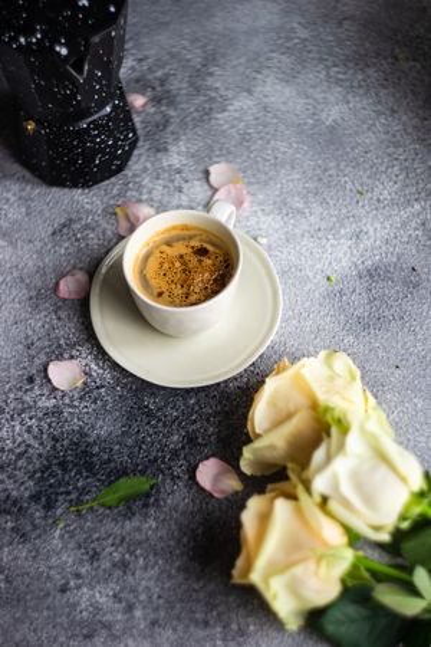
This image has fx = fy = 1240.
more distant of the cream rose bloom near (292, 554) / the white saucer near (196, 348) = the white saucer
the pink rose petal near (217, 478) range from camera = 78.7 cm
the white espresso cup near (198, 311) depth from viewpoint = 78.2 cm
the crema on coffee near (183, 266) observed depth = 81.7 cm
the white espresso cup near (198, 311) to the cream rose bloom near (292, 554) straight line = 17.4 cm
